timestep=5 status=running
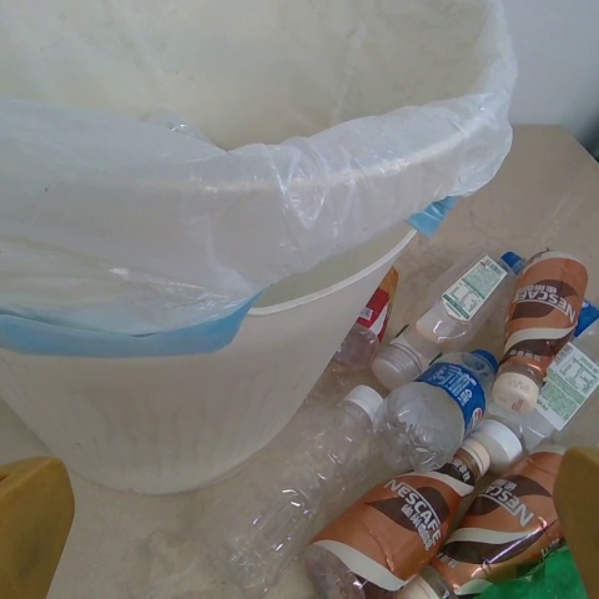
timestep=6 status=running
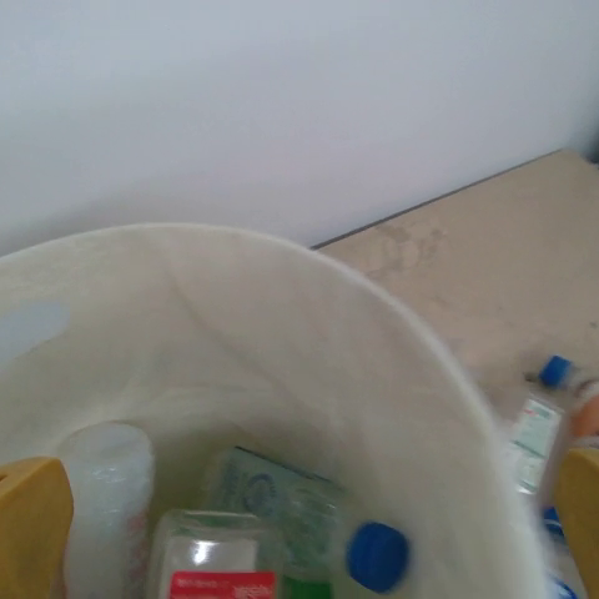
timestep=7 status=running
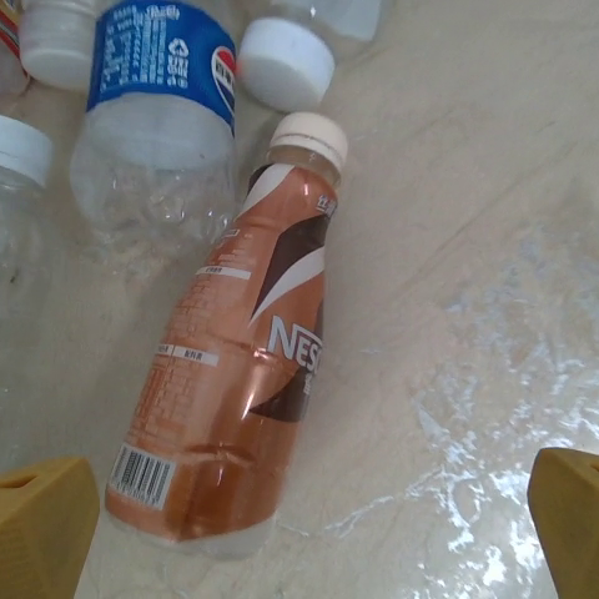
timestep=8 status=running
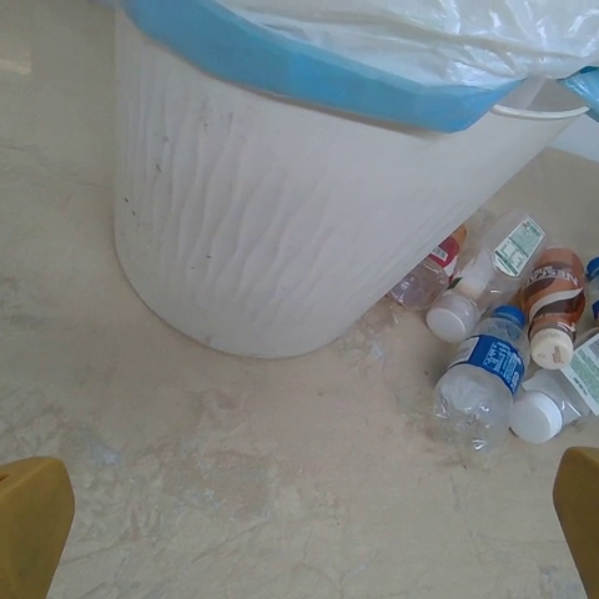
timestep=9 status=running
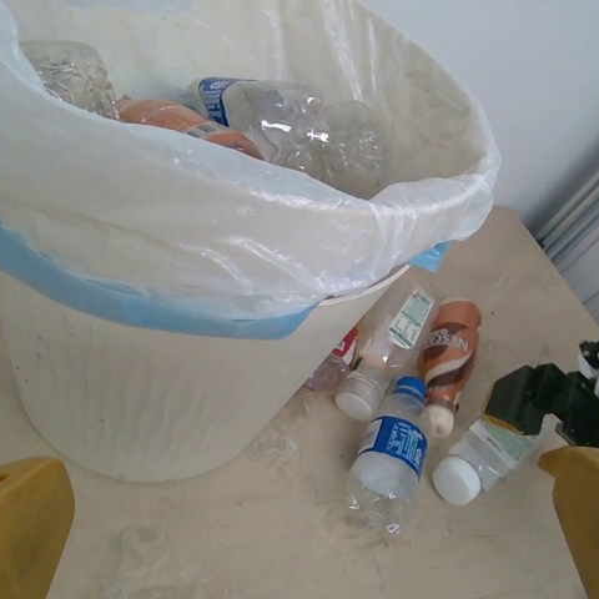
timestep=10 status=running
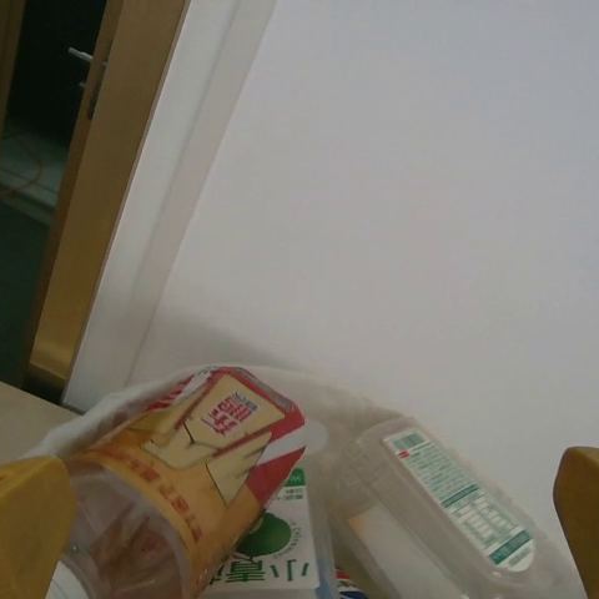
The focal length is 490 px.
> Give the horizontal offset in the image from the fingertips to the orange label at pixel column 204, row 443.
left: 4 cm
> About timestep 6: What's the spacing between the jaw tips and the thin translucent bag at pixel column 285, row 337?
16 cm
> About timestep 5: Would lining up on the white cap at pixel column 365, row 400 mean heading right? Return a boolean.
true
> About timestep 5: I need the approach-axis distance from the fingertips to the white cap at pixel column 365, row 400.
23 cm
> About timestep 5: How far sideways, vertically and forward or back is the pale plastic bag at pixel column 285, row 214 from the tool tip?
left: 1 cm / up: 4 cm / forward: 4 cm
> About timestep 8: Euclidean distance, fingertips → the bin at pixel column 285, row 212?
15 cm
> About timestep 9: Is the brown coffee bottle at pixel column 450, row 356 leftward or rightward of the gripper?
right
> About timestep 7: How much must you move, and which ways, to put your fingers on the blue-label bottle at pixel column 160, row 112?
left: 5 cm / up: 6 cm / forward: 11 cm
